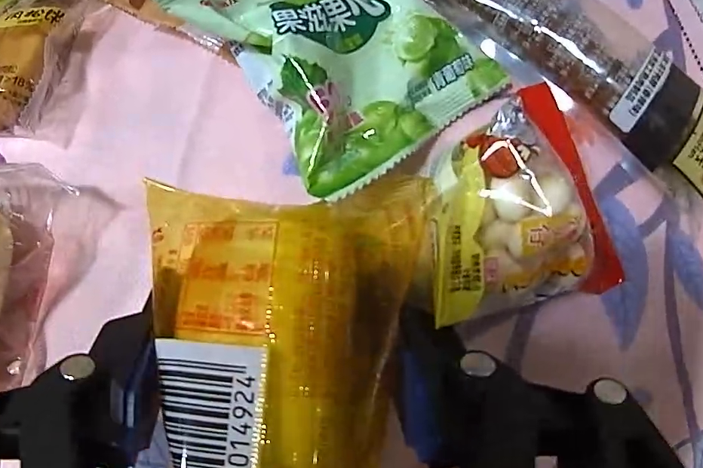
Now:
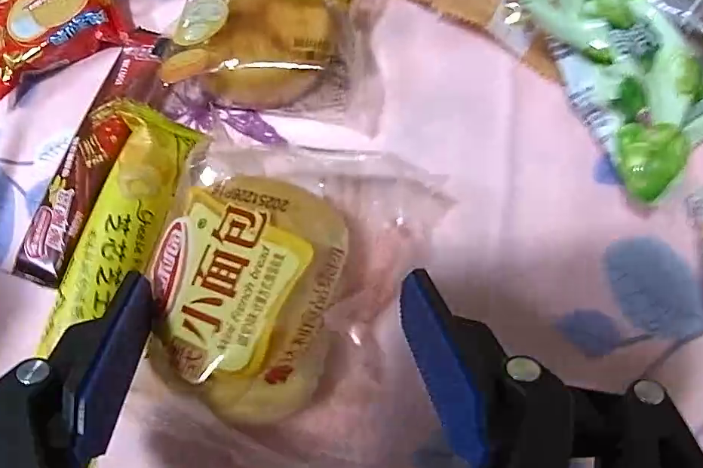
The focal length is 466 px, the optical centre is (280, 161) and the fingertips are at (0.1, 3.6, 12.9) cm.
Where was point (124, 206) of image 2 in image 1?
out of view
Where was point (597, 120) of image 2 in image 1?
[286, 115]
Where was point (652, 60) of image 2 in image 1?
[370, 34]
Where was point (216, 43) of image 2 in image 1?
out of view
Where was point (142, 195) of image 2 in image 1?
out of view
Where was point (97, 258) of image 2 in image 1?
out of view
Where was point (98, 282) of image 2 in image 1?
out of view
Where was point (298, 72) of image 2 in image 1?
out of view
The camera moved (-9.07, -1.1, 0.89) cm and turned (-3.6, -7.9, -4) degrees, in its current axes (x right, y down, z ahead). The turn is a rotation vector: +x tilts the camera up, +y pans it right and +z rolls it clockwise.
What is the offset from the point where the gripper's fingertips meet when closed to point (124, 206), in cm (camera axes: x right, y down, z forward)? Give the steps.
Match in image 1: out of view, so can't triangulate
Depth by eye ≈ 14.6 cm
Right of the camera ≈ -5.1 cm
Down from the camera ≈ 1.5 cm
From the fingertips = (right, down, depth) − fingertips = (-5.1, 1.5, 14.6) − (0.1, 3.6, 12.9) = (-5.2, -2.1, 1.7) cm
If I closed now, would that point be between the fingertips? no
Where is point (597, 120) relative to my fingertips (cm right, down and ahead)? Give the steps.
Match in image 1: (286, 115)
Lens distortion: too large to triangulate
Depth by eye ≈ 13.8 cm
Right of the camera ≈ 11.4 cm
Down from the camera ≈ -1.4 cm
From the fingertips = (right, down, depth) − fingertips = (11.4, -1.4, 13.8) − (0.1, 3.6, 12.9) = (11.3, -5.0, 0.9) cm
If I closed now, would that point be between the fingertips? no
